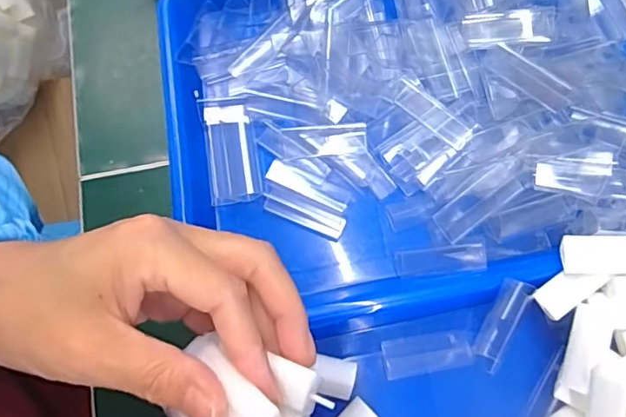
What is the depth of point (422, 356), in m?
0.30
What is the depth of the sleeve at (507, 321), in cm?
29.6
